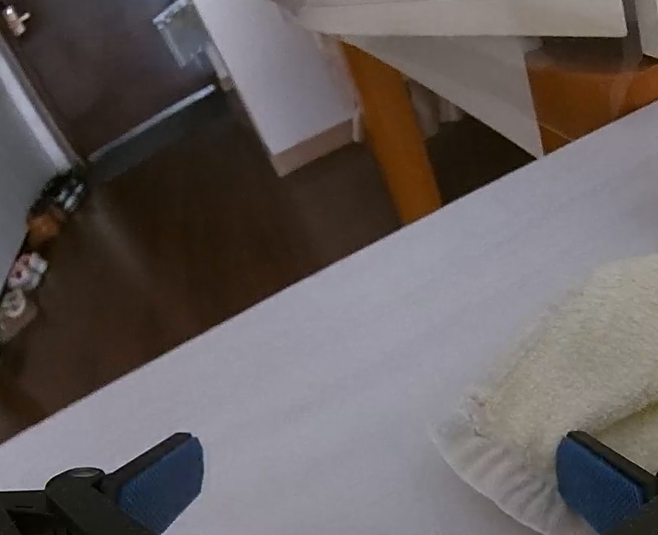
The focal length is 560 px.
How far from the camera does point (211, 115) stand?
276.7cm

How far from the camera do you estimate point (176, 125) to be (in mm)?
2887

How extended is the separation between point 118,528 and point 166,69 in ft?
10.468

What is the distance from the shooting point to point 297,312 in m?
0.248

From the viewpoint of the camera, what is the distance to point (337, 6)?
1.270 feet

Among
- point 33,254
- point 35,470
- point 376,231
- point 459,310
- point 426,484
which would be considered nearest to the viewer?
point 426,484

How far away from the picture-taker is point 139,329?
5.092ft

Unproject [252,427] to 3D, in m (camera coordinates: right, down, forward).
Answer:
(-0.030, 0.061, 0.206)

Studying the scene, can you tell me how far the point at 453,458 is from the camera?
0.495 ft

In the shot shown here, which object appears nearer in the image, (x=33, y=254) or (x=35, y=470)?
(x=35, y=470)

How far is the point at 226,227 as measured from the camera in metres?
1.770

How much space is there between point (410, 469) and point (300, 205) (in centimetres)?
153.6

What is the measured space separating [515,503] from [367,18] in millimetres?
339

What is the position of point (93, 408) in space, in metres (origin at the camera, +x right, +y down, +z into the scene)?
(-0.120, 0.069, 0.257)

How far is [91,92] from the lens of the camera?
9.490 ft

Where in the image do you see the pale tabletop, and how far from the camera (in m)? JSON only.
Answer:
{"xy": [317, 349], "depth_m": 0.225}

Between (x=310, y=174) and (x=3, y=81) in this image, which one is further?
(x=3, y=81)

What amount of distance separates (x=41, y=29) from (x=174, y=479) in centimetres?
329.6
